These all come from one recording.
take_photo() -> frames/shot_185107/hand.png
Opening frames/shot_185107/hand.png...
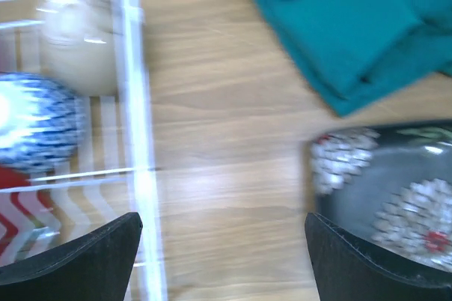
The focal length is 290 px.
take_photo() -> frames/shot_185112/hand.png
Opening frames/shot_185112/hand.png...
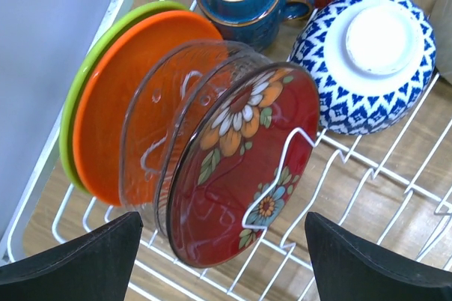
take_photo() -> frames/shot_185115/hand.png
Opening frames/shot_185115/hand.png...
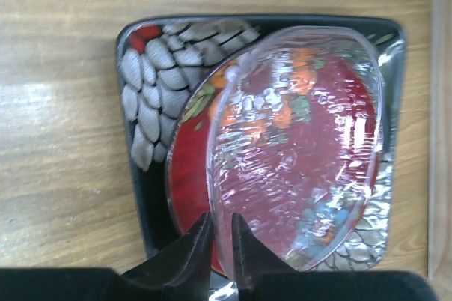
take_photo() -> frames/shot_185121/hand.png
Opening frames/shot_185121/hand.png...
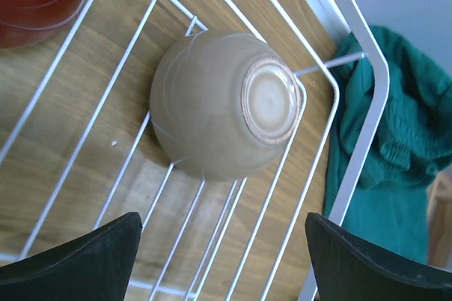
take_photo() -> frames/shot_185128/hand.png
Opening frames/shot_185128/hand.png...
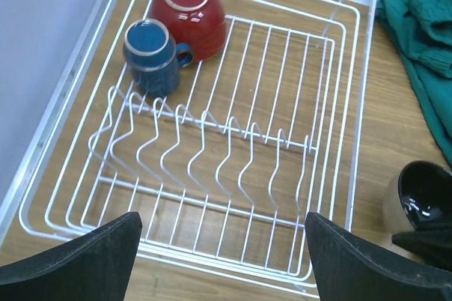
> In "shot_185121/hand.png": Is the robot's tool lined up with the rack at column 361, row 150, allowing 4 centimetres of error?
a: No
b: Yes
a
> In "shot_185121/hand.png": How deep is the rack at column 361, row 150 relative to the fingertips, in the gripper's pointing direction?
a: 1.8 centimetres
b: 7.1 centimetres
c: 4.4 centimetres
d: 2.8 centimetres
b
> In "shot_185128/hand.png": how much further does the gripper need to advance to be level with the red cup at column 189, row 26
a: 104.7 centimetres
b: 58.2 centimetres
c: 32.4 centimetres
c
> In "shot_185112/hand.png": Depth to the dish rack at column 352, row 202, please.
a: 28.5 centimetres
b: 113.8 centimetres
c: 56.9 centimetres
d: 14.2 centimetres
a
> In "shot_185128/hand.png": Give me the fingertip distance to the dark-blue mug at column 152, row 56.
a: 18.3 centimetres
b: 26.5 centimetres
b
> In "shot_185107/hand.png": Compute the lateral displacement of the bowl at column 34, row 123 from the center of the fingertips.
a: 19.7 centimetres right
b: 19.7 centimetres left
b
